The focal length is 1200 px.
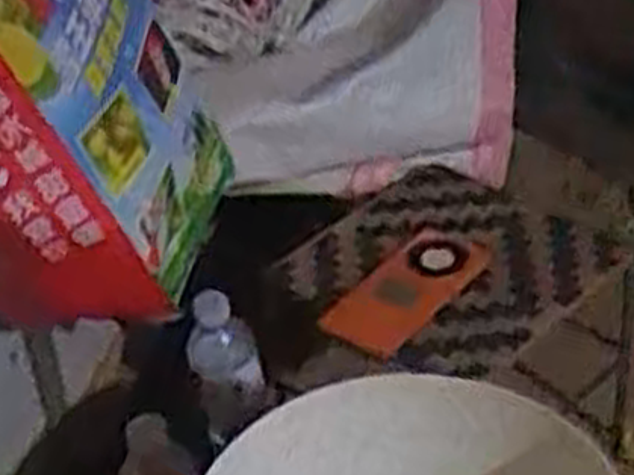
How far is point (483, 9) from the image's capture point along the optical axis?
1.115 m

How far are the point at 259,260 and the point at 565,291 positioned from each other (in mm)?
263

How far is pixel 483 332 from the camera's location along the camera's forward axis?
947 mm

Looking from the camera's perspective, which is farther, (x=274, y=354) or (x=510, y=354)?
(x=274, y=354)

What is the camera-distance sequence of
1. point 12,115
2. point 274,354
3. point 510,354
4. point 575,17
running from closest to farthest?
point 12,115
point 510,354
point 274,354
point 575,17

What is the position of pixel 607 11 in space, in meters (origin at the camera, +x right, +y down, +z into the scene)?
(0.342, -0.266, 1.384)

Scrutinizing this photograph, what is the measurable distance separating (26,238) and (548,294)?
1.365ft

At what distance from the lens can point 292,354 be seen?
104.4cm

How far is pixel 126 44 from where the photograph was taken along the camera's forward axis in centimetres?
85.6

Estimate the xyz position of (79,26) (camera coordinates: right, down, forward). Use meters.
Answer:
(-0.160, -0.142, 0.807)

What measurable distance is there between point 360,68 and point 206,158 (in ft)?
0.679

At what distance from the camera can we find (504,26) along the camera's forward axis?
3.710ft

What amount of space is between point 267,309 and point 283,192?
13.2 centimetres

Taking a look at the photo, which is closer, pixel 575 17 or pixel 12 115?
pixel 12 115

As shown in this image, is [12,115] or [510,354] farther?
[510,354]

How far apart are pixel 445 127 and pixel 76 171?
16.20 inches

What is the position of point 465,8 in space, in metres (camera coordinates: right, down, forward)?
(0.138, -0.214, 1.106)

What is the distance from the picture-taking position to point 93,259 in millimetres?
838

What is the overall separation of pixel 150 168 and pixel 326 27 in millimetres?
327

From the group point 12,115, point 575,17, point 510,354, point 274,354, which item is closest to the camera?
point 12,115

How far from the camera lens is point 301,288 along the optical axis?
1.014 meters

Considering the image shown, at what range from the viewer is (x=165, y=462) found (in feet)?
3.012

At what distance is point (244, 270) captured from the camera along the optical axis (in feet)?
3.394
